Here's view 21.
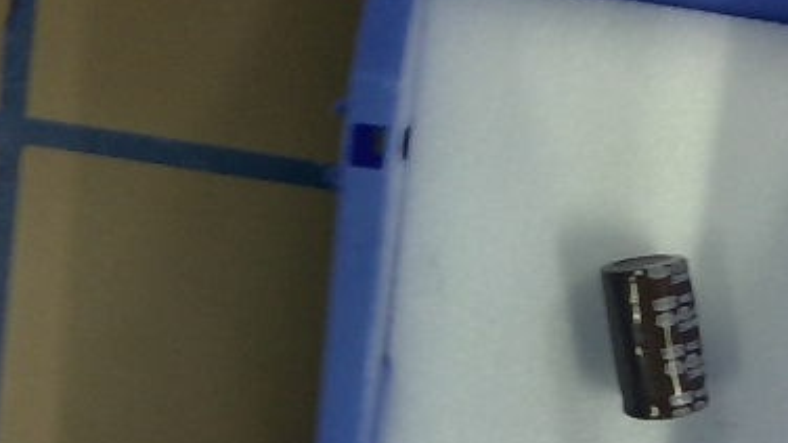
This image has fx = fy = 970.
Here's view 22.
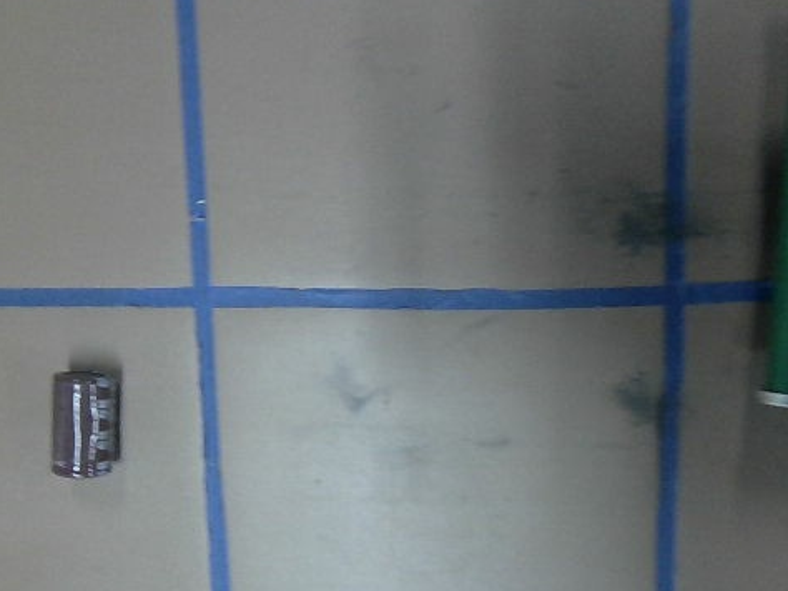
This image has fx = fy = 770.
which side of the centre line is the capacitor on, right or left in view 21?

right

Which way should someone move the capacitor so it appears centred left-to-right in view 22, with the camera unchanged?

right

